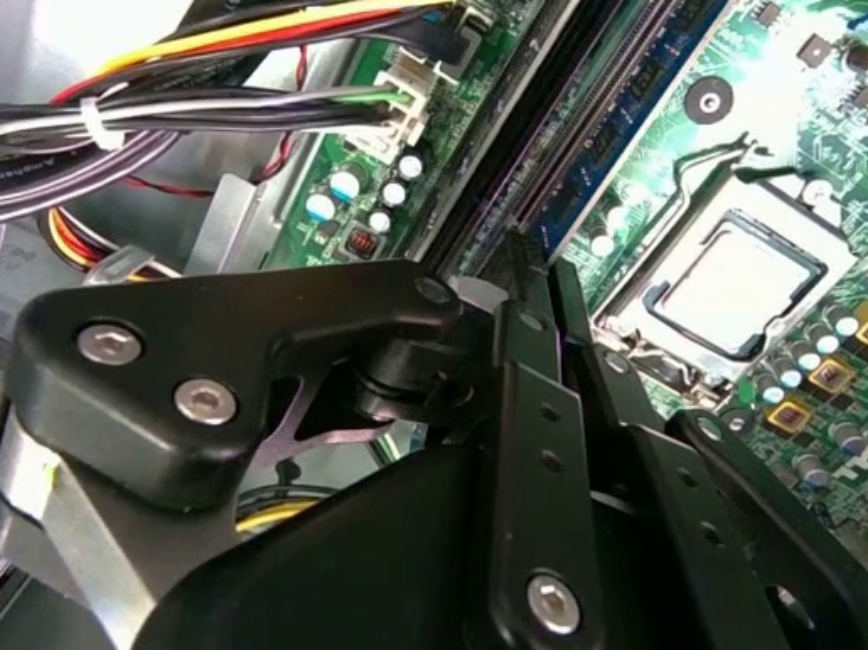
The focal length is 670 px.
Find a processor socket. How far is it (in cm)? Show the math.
Location: (745, 260)
Endpoints: (643, 357), (798, 202)
Size in the image = sqrt((798 - 643)^2 + (357 - 202)^2) = 219 px
True size: about 6.1 cm
Distance from the camera = focal length * true size / size in the image = 670 * 6.1 / 219 = 18.7 cm
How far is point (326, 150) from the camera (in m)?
0.180
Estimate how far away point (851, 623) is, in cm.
8.9
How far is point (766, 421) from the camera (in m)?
0.218
